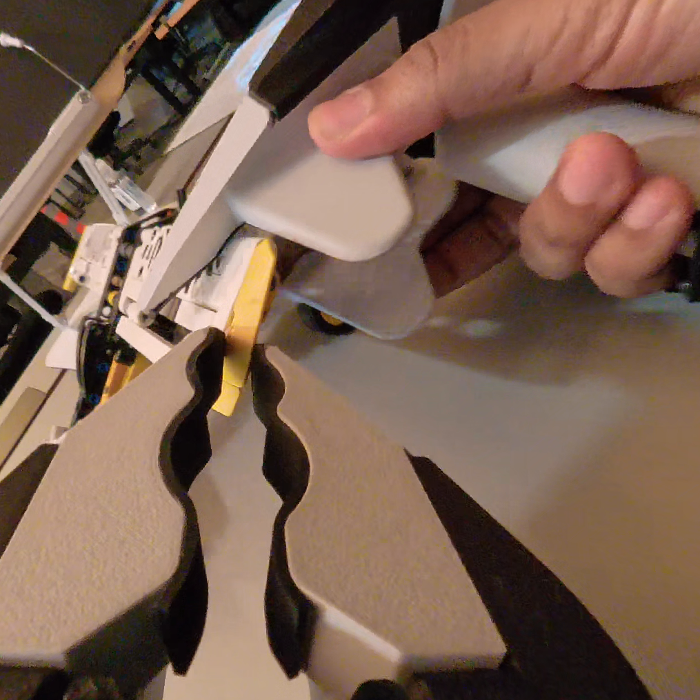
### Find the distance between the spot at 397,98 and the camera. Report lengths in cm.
14.0 centimetres

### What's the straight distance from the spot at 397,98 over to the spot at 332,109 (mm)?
16 millimetres

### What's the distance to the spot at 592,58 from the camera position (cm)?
14.1 centimetres

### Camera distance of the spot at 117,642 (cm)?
5.9 centimetres

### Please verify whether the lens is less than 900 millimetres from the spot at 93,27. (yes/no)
Yes

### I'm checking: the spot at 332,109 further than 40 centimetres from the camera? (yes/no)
No

